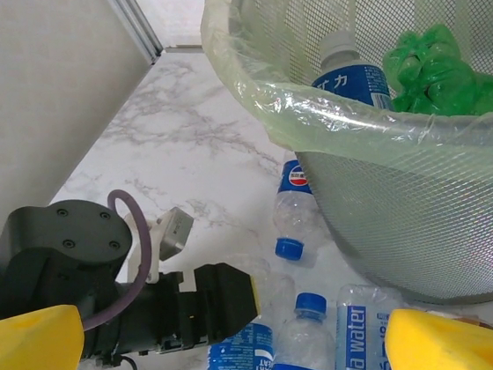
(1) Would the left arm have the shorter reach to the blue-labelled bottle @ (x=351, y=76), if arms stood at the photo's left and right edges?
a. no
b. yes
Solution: a
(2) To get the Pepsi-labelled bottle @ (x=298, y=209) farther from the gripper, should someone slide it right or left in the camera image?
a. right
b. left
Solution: a
